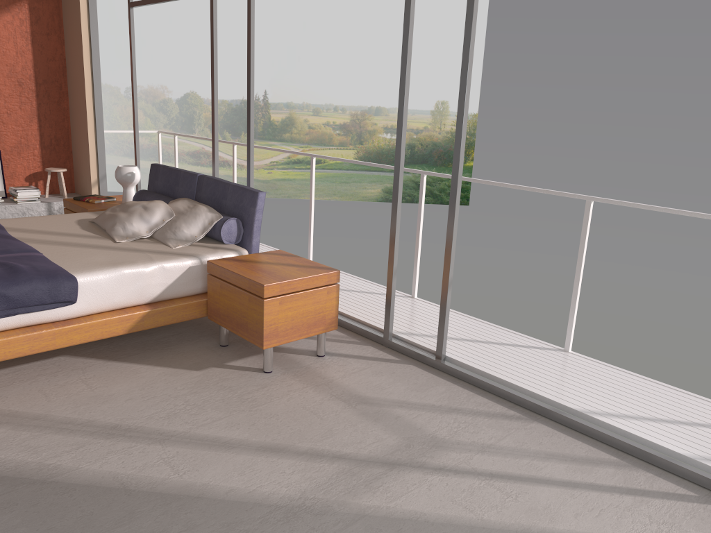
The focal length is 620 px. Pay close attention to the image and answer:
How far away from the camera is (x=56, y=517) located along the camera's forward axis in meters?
2.33

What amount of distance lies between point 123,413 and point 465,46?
2631mm

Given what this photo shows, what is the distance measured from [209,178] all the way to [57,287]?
1.64 meters

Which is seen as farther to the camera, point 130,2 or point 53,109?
point 53,109

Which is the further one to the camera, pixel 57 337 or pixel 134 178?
pixel 134 178

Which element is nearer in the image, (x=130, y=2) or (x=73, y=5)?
(x=130, y=2)

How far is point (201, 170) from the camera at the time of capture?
24.0m

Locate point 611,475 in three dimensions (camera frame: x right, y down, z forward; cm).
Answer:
(115, 94, 278)

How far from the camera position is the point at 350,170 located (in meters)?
24.3

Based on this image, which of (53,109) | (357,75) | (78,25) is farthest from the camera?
(357,75)

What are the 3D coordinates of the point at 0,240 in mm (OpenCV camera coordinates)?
(-2292, -168, 3973)

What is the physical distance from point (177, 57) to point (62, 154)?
55.3ft

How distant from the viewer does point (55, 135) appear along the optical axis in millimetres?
7507

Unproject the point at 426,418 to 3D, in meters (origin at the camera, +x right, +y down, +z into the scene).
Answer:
(0.37, 0.79, 3.19)

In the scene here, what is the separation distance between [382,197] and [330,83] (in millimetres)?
4815

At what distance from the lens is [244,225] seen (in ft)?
14.2

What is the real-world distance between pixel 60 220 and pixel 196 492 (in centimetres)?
306

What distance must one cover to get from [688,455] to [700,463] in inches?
2.3

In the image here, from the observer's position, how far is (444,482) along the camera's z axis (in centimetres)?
266

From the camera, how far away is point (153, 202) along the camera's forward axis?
4469 mm

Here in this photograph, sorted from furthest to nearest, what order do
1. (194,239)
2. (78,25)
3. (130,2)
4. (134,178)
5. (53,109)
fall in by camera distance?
(53,109) > (78,25) > (130,2) > (134,178) > (194,239)

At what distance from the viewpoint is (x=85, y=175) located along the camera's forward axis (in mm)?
7471

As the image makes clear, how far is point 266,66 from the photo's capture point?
23.1 metres
